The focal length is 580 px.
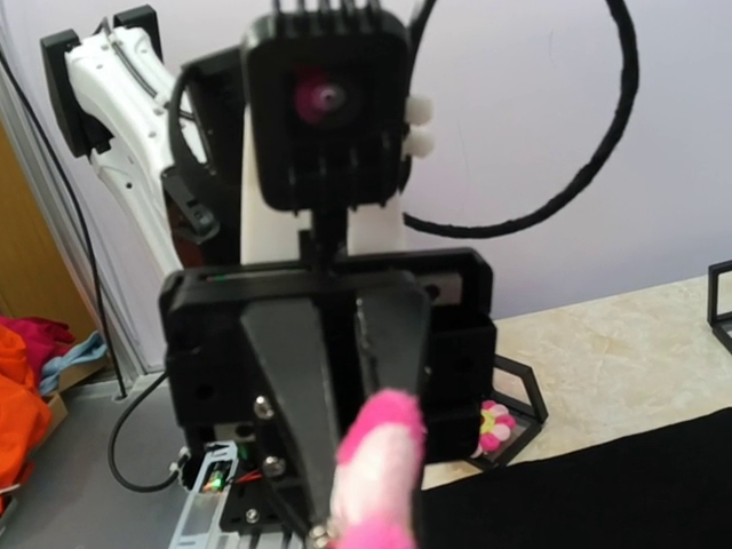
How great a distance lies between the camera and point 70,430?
0.702m

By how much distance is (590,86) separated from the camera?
23.62 inches

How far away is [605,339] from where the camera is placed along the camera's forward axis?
59.1 centimetres

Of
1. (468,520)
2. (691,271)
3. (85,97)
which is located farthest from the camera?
(691,271)

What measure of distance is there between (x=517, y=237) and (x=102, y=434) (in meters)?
0.565

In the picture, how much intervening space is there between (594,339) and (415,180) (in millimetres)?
266

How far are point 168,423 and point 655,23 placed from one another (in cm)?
71.4

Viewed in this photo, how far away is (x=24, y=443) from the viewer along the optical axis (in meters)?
0.608

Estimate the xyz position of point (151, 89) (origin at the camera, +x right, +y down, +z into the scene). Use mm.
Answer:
(-135, -120, 357)

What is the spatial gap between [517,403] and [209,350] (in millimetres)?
419

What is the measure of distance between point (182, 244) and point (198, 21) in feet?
1.264

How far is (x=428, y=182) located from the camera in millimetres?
666

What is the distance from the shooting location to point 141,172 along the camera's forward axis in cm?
44.8

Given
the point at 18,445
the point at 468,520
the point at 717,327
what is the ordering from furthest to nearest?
1. the point at 18,445
2. the point at 717,327
3. the point at 468,520

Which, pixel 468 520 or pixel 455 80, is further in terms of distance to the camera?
pixel 455 80

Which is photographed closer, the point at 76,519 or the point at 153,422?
the point at 76,519

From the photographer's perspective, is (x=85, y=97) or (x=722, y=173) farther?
(x=722, y=173)

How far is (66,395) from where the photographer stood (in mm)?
781

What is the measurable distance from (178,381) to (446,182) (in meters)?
0.541

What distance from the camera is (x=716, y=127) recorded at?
1.979ft

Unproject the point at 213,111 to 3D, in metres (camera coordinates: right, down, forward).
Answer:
(-0.063, -0.070, 0.243)

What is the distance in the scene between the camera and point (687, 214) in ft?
2.143

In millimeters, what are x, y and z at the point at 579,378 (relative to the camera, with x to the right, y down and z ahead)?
(215, 101, 550)
